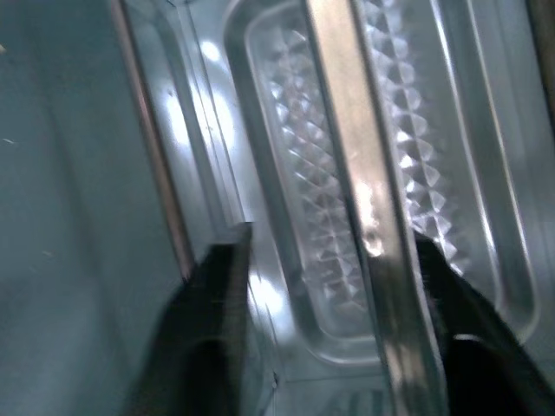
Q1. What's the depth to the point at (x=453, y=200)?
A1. The camera is 0.190 meters from the point at (x=453, y=200).

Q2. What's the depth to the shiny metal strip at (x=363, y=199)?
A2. The camera is 0.062 meters from the shiny metal strip at (x=363, y=199).

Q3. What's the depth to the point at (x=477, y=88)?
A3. The camera is 0.186 meters from the point at (x=477, y=88).

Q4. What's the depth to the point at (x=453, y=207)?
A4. The camera is 0.191 meters from the point at (x=453, y=207).

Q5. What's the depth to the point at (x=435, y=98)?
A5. The camera is 0.181 meters from the point at (x=435, y=98).

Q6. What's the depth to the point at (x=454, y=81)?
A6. The camera is 0.180 meters from the point at (x=454, y=81).

